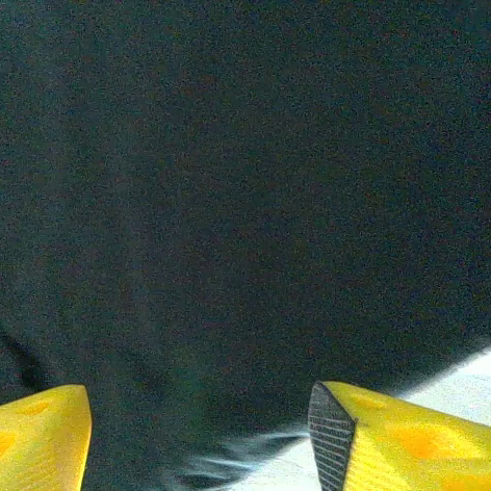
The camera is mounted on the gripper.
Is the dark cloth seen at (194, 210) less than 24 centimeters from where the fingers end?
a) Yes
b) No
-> a
